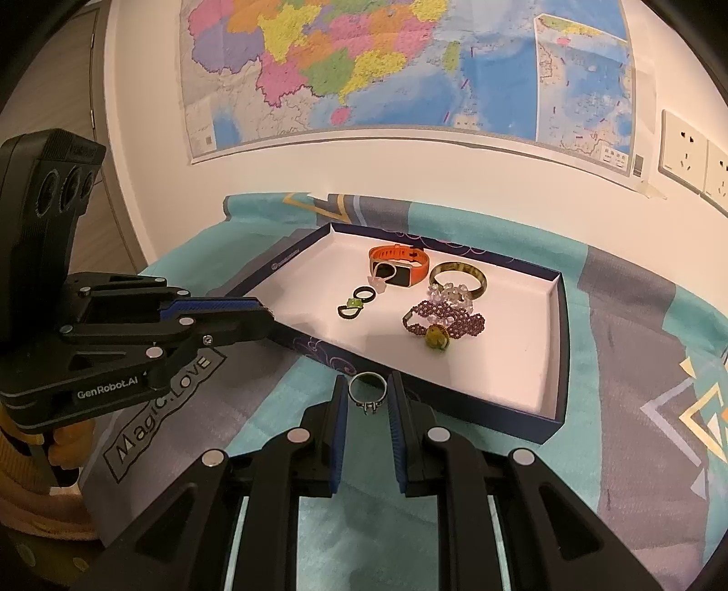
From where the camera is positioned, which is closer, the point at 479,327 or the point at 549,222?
the point at 479,327

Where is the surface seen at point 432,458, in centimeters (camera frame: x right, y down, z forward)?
(2.0, 4.2, 7.2)

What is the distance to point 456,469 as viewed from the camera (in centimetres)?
6.2

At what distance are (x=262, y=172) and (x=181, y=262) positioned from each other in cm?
24.1

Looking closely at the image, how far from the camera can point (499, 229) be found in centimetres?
32.2

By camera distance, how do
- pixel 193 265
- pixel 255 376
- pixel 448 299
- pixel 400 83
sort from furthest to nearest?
pixel 193 265
pixel 400 83
pixel 448 299
pixel 255 376

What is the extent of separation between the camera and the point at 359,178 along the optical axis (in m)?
0.398

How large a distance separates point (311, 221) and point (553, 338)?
1.360ft

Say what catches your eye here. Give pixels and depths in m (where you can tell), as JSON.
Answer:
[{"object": "watch", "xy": [401, 266], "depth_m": 0.275}, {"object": "cloth", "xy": [637, 328]}, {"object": "silver ring", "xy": [367, 390]}]

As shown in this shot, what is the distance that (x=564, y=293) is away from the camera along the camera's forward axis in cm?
21.9

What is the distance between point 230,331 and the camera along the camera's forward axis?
124mm

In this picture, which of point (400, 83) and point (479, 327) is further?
point (400, 83)

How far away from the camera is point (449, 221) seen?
35.1 cm

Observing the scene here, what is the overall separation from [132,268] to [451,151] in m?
1.501

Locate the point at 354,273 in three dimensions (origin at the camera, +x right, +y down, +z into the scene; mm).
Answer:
(-13, -46, 313)

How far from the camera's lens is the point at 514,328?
232 mm

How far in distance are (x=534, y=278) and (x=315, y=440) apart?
0.284 metres

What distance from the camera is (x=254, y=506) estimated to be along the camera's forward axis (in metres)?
0.049
